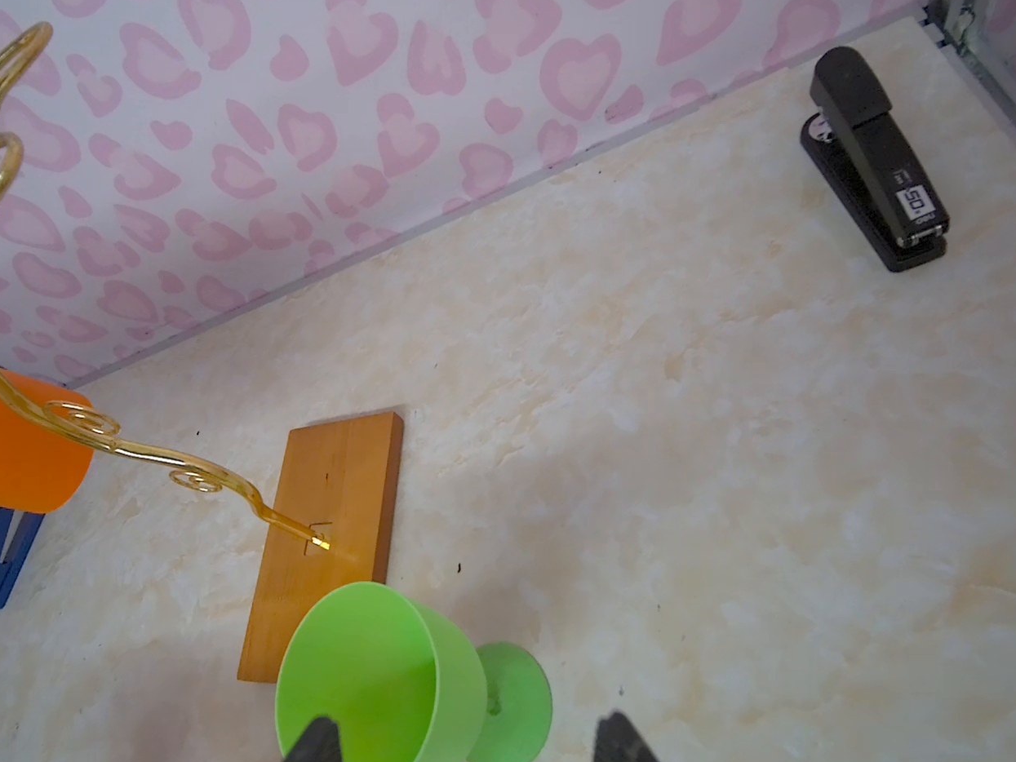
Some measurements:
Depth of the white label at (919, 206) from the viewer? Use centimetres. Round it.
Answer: 34 centimetres
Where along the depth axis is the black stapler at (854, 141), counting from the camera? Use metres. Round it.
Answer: 0.37 metres
